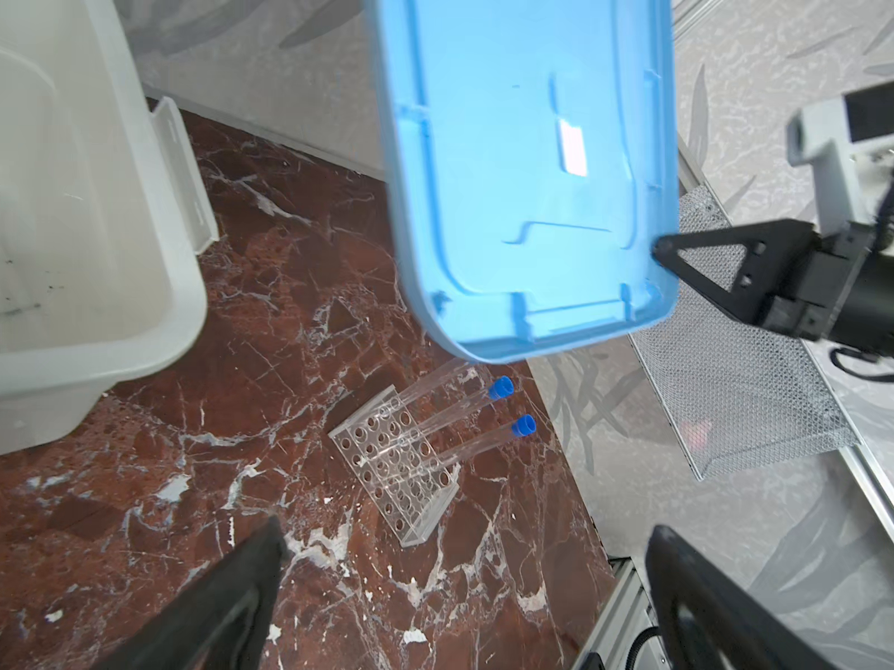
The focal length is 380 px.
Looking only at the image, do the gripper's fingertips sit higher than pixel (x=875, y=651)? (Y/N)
Y.
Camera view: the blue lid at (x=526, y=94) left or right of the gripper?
Measured against the claw, the blue lid at (x=526, y=94) lies right.
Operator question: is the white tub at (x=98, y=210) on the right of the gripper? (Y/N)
N
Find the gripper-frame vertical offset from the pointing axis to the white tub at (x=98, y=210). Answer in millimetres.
The TCP, moving up or down in the gripper's own frame to center on the white tub at (x=98, y=210), needs to go 52 mm up.
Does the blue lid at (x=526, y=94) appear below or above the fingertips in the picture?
The blue lid at (x=526, y=94) appears above the fingertips in the picture.
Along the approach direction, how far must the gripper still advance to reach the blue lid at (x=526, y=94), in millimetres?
Depth-wise, along the approach, the blue lid at (x=526, y=94) lies in front of the fingers by 159 mm.
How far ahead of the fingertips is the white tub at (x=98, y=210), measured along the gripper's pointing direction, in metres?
The gripper's remaining advance to be level with the white tub at (x=98, y=210) is 0.152 m.
